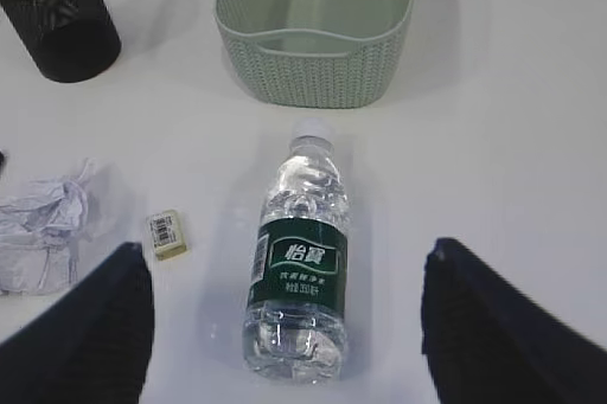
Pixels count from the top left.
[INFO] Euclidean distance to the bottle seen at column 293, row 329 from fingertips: 8.7 in
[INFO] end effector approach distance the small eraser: 10.0 in
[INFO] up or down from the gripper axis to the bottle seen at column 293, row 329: Down
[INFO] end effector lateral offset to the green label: Right 0.5 in
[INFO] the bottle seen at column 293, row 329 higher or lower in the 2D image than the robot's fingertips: Lower
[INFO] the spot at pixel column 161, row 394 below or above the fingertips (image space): Below
